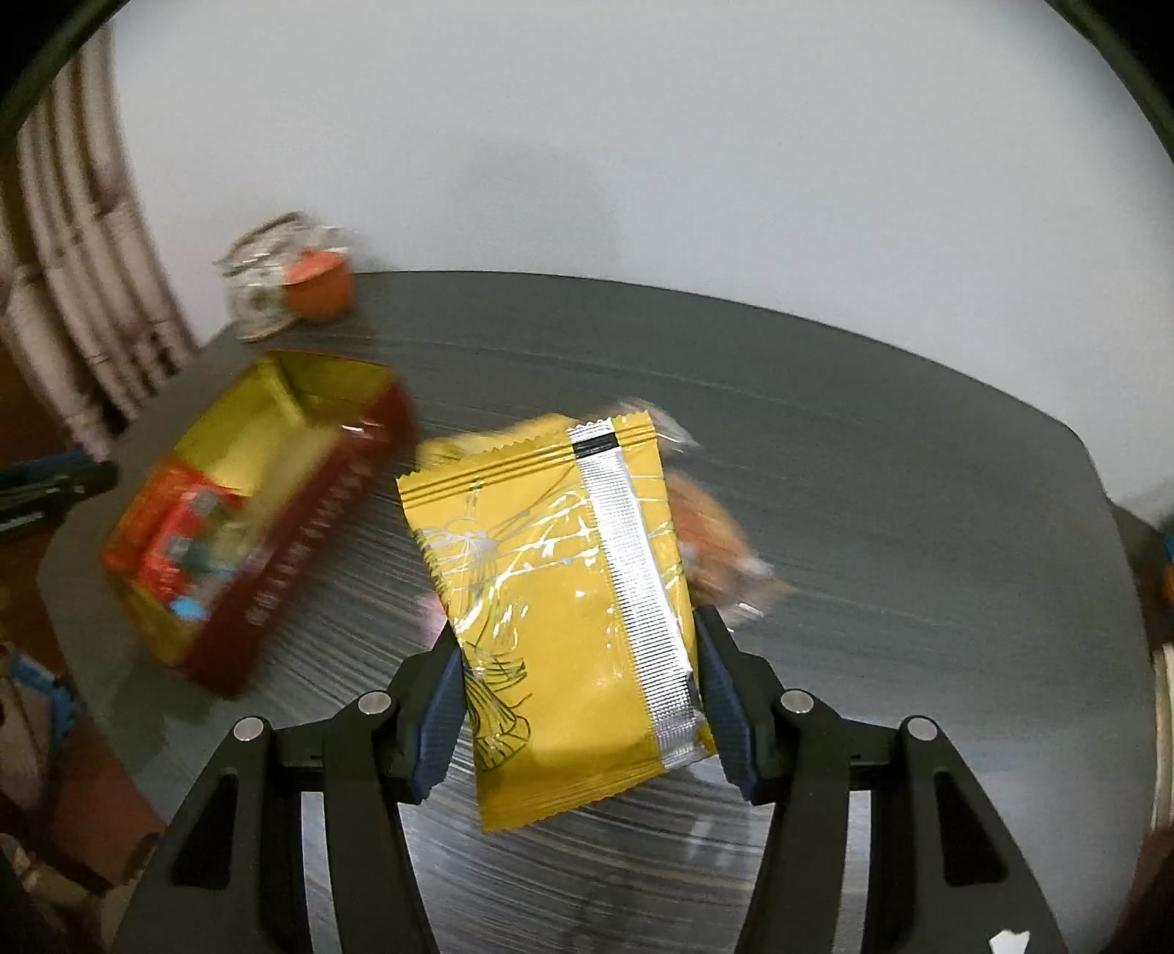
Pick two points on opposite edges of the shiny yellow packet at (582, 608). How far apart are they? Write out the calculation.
Physical size: about 5.9 cm
Edges: (457, 640), (686, 583)
Apparent size = sqrt((686 - 457)^2 + (640 - 583)^2) = 236 px
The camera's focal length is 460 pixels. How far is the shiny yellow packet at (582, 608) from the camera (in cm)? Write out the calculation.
Depth = focal length * physical size / apparent size = 460 * 5.9 / 236 = 11.5 cm
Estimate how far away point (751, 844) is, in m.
0.14
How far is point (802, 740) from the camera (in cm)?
6.5
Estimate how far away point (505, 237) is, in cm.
42.9
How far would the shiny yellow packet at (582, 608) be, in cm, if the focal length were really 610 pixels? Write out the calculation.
Depth = focal length * physical size / apparent size = 610 * 5.9 / 236 = 15.2 cm
